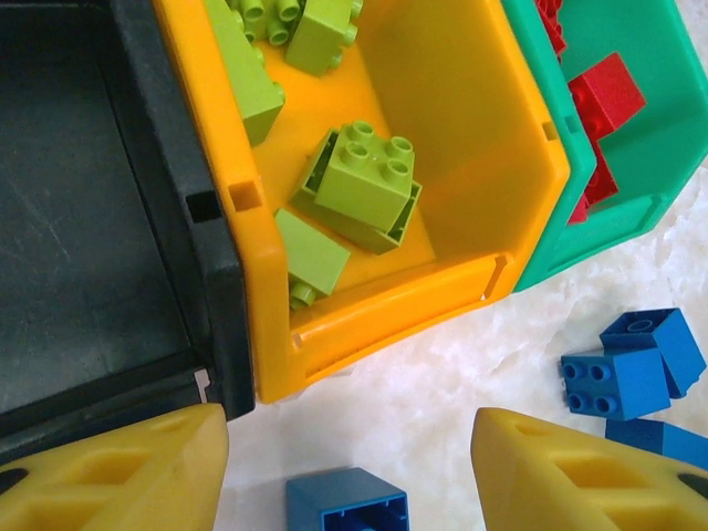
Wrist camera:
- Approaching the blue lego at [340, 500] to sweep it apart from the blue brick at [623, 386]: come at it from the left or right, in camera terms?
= right
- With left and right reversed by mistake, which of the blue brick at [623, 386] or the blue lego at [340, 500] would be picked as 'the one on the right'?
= the blue lego
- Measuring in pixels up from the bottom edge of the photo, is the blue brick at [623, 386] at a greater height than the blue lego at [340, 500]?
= yes
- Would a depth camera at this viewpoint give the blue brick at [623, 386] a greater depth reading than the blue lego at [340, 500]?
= yes
